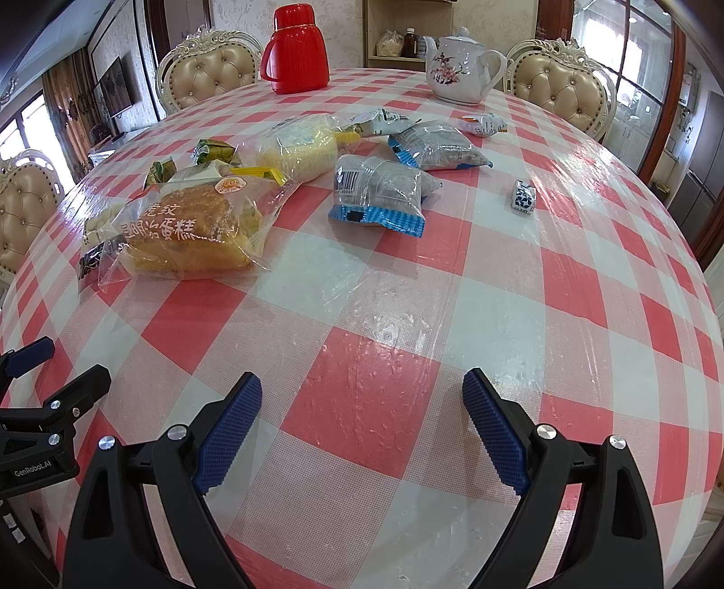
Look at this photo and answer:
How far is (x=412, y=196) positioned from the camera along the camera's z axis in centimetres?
14.9

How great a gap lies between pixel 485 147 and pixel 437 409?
1.026ft

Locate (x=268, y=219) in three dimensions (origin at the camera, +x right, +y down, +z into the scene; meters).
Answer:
(-0.056, -0.045, 0.158)

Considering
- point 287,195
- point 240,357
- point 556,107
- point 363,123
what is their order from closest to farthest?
point 240,357
point 287,195
point 363,123
point 556,107

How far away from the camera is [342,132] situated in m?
0.208

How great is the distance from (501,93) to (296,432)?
3.057ft

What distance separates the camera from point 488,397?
0.291 feet

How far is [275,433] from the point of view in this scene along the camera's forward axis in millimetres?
105

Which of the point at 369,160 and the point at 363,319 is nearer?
the point at 363,319

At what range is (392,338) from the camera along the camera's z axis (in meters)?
0.133

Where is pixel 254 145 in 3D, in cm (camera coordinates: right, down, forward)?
(-8.7, -12.2, 19.2)

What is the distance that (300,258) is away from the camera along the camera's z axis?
166 millimetres

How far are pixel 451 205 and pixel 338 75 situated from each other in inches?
29.51

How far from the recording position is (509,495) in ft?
0.272

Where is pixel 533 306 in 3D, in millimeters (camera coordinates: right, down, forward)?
(100, 7, 142)

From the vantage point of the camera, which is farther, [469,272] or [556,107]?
[556,107]

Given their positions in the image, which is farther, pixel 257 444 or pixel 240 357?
pixel 240 357

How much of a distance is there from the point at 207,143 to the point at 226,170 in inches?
2.77

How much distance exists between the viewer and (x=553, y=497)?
0.040 m

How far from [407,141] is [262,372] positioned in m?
0.229

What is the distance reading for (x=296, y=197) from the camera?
209 millimetres

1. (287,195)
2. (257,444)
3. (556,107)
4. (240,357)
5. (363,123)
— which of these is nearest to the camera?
(257,444)

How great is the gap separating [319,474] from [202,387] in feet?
0.232
